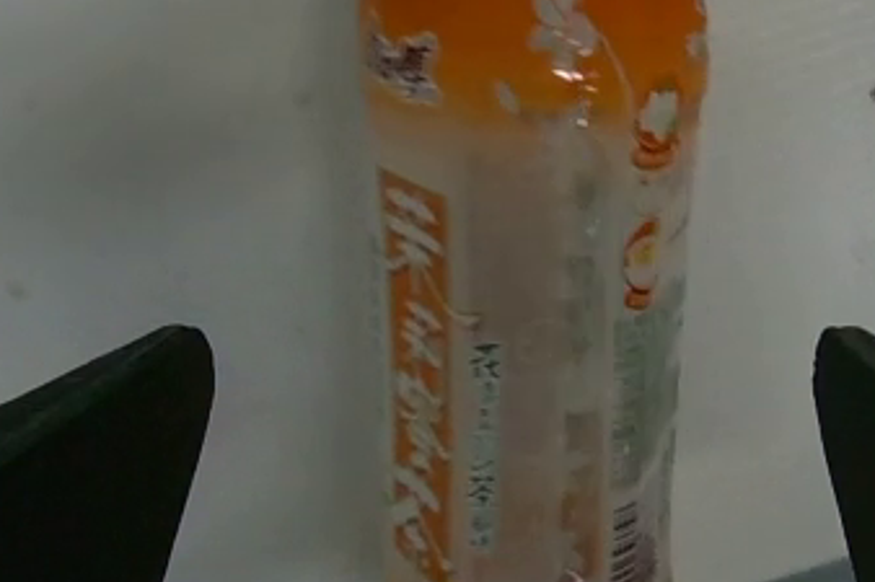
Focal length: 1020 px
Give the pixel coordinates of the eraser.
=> There isn't an eraser in this view.
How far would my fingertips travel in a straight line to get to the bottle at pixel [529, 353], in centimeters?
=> 3.8 cm
